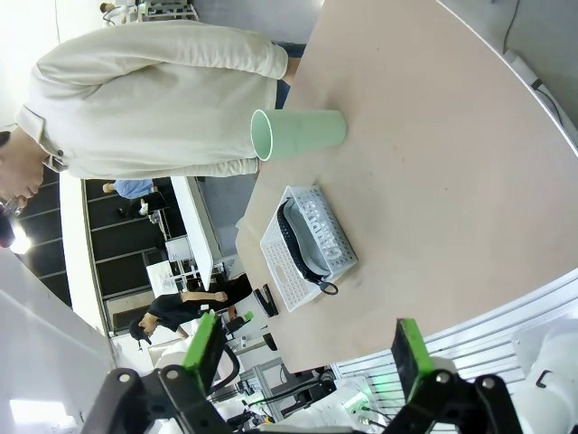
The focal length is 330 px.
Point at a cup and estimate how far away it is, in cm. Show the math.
Position in the image: (302, 135)
Edge pixels: (298, 110), (298, 153)
Span in pixels = 153 − 110 = 43 px
Real span ≈ 6.8 cm
Depth = focal length × real span ÷ span in pixels = 330 × 6.8 ÷ 43 = 52.2 cm
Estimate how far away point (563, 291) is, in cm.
32.6
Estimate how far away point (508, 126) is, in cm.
31.1
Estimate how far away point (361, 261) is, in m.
0.602
